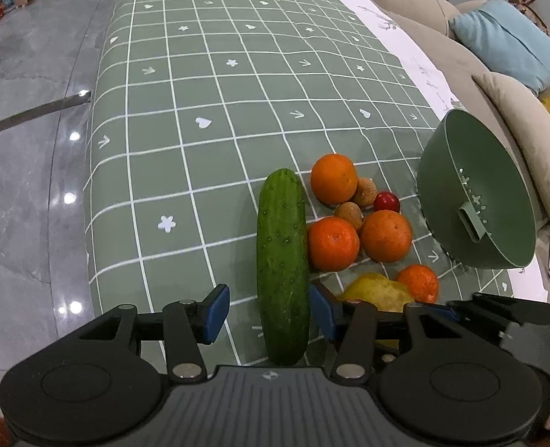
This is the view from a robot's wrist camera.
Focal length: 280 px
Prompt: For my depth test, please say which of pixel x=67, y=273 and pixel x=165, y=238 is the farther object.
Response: Pixel x=67, y=273.

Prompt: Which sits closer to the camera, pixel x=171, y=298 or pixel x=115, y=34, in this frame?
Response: Pixel x=171, y=298.

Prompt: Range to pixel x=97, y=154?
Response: Roughly 20.7 centimeters.

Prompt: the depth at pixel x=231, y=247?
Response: Roughly 21.0 centimeters.

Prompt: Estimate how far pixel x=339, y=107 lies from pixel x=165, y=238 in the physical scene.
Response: Roughly 24.3 centimeters.

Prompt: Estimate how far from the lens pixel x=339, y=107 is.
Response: Roughly 30.4 centimeters.

